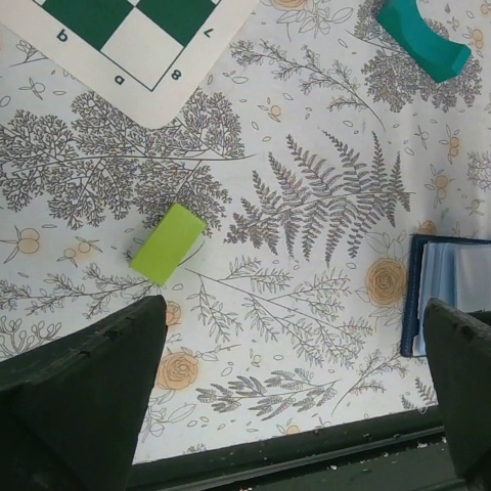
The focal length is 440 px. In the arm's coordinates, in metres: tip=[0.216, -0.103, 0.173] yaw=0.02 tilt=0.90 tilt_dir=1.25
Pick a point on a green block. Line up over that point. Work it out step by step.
Green block: at (167, 246)
Spot straight below the gripper: (199, 266)
Error right in the picture ≈ -0.023 m
Error up in the picture ≈ 0.015 m
Picture right, in the arm's axes = (cos(yaw), sin(yaw)) = (cos(0.02), sin(0.02)) = (1.000, 0.020)
Picture up, in the arm's axes = (-sin(yaw), cos(yaw)) = (-0.020, 1.000)
Move = error right × picture right + error up × picture up = -0.023 × (1.000, 0.020) + 0.015 × (-0.020, 1.000) = (-0.023, 0.015) m
Goal = tip + move = (0.216, -0.103) + (-0.023, 0.015) = (0.193, -0.088) m
Length of the move = √((-0.023)² + 0.015²) = 0.027 m
Already lined up (within 0.02 m)? 0.027 ≥ 0.02, so no
